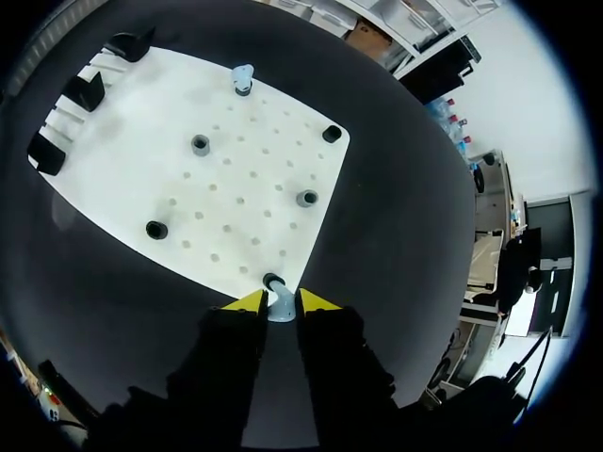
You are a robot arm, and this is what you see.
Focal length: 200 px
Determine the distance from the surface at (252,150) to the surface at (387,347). 24.2 cm
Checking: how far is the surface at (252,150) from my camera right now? 13.1 cm
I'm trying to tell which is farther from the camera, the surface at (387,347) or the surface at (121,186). the surface at (387,347)
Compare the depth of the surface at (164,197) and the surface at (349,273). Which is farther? the surface at (349,273)
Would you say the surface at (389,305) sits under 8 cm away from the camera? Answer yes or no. no
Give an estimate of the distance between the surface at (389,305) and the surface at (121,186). 25.4 cm
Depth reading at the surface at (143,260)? 10.5 cm
